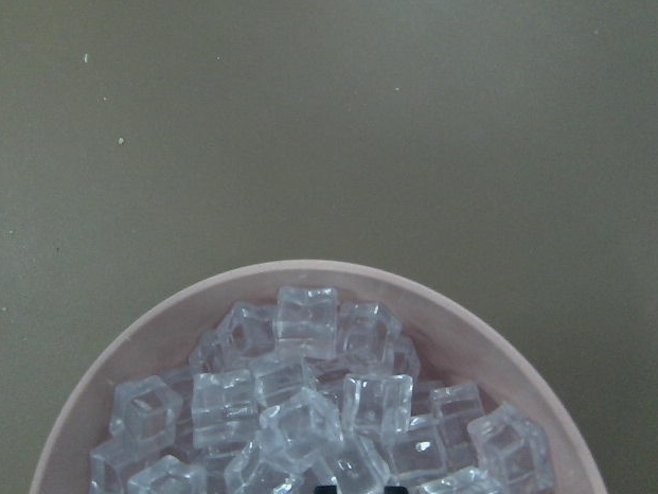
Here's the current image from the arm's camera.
**Question:** Guess how far the spot at pixel [526, 444] is from the lens. [cm]
**Answer:** 17.9 cm

**Question:** For the spot at pixel [280, 191] and the spot at pixel [407, 484], how much farther from the camera is the first (cm)?
**Answer:** 10.2 cm

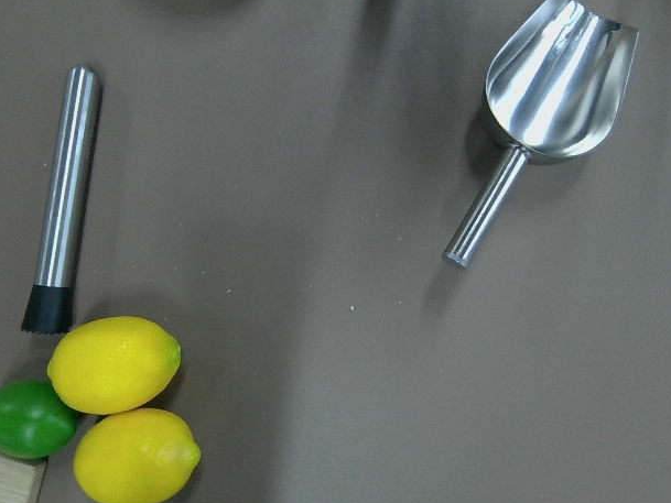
**Question:** Guess how far the spot at pixel [61, 411] is from the lens. [cm]
**Answer:** 35.9 cm

